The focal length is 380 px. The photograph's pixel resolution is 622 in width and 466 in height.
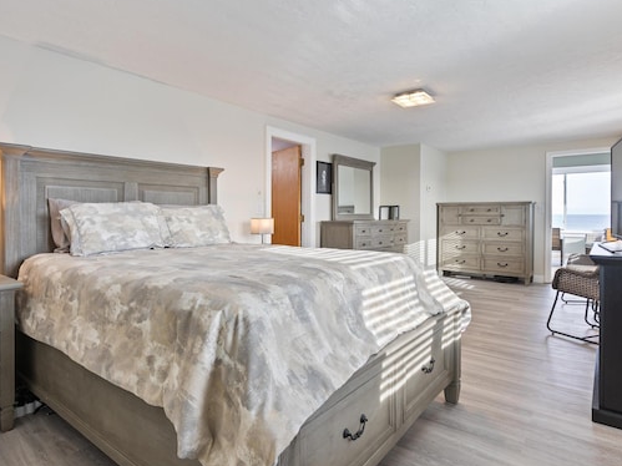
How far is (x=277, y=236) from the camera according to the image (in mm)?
5573

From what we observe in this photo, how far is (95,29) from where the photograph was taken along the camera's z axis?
2.46 meters

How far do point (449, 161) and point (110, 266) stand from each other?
6976 millimetres

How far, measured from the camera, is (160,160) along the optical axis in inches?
135

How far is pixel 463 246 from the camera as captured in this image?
22.9 feet

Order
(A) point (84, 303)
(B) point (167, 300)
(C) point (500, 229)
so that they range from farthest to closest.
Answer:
(C) point (500, 229), (A) point (84, 303), (B) point (167, 300)

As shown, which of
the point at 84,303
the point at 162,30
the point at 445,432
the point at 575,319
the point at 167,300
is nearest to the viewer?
the point at 167,300

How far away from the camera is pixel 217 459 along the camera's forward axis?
1.10m

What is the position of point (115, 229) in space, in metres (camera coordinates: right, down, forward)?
(-1.33, -0.02, 2.53)

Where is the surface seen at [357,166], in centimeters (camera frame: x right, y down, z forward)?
(72, -107, 625)

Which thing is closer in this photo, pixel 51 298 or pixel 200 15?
pixel 51 298

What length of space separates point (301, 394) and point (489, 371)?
7.10 ft

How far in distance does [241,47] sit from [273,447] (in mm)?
2652

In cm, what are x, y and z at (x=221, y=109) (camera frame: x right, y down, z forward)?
(-95, -130, 401)

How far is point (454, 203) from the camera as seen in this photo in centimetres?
701

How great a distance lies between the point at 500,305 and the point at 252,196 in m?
3.33

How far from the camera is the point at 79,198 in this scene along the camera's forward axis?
2809 mm

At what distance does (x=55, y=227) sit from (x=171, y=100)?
1.61 meters

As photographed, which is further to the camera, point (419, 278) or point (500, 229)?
point (500, 229)

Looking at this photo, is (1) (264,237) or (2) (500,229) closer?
(1) (264,237)

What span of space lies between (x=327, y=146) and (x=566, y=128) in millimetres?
3309

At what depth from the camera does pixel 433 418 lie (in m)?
2.19

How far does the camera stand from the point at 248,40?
8.80ft
